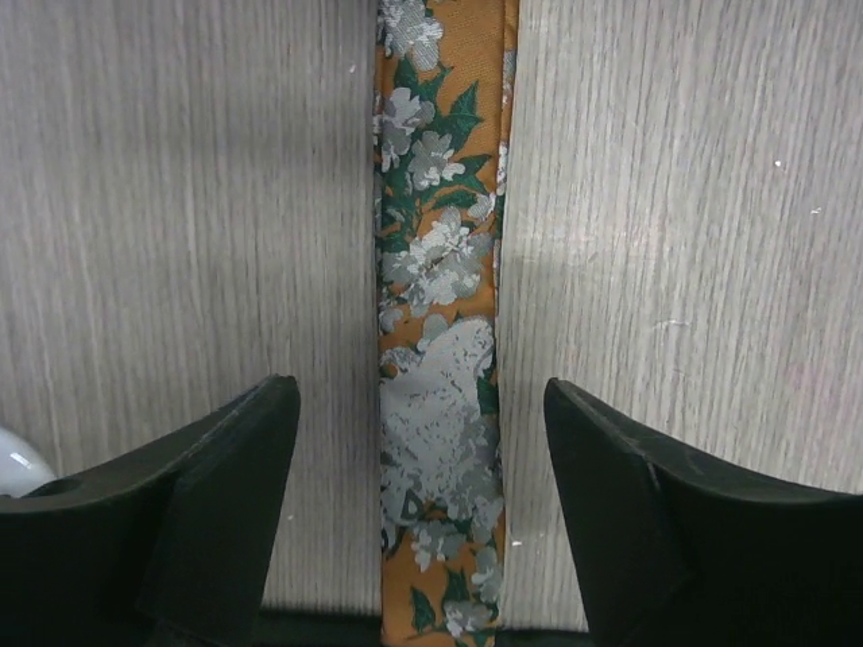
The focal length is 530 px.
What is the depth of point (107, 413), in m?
0.175
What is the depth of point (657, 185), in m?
0.155
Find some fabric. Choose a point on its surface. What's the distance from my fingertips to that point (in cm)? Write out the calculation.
Where the fingertips would meet: at (420, 391), depth ≈ 14.9 cm
Fabric: at (445, 50), depth ≈ 13.3 cm
Ahead = object depth − fingertip depth = 13.3 − 14.9 = -1.6 cm
Right of the fingertips ≈ 0.7 cm
Down from the fingertips ≈ -8.8 cm
Distance = √(ahead² + right² + down²) = √((-1.6)² + 0.7² + (-8.8)²) = 9.0 cm
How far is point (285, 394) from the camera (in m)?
0.136
